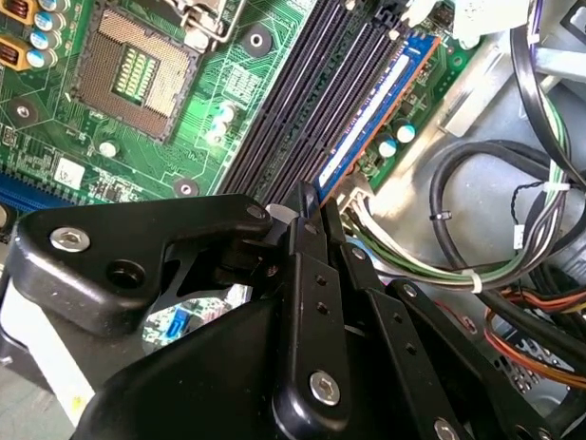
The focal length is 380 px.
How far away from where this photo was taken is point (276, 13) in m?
0.14

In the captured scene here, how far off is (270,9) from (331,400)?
0.14 m

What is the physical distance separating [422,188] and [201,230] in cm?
13.7

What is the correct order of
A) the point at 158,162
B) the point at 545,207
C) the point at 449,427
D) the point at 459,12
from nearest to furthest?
1. the point at 449,427
2. the point at 459,12
3. the point at 545,207
4. the point at 158,162

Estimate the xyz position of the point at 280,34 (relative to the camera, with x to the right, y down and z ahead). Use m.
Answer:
(-0.005, -0.074, 0.148)

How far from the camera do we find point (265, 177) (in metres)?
0.17

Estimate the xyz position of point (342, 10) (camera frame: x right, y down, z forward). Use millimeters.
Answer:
(19, -79, 140)

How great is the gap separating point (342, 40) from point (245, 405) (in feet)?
0.45

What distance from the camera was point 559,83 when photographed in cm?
16.4

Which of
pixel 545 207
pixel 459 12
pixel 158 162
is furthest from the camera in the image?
pixel 158 162

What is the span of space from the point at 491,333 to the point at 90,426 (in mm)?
207

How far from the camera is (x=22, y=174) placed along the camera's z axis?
0.18 metres

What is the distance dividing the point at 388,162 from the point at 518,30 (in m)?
0.07

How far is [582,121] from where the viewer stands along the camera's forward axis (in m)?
0.17

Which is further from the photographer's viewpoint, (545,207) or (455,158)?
(455,158)

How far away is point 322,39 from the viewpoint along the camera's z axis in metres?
0.15

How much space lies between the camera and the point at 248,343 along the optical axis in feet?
0.24

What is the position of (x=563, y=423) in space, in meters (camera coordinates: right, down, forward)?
(0.130, 0.098, 0.179)

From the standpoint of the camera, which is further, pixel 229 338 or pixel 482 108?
pixel 482 108

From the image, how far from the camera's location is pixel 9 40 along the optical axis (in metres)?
0.14

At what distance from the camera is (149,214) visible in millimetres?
87

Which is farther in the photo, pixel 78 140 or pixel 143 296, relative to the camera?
pixel 78 140

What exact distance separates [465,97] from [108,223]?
156mm
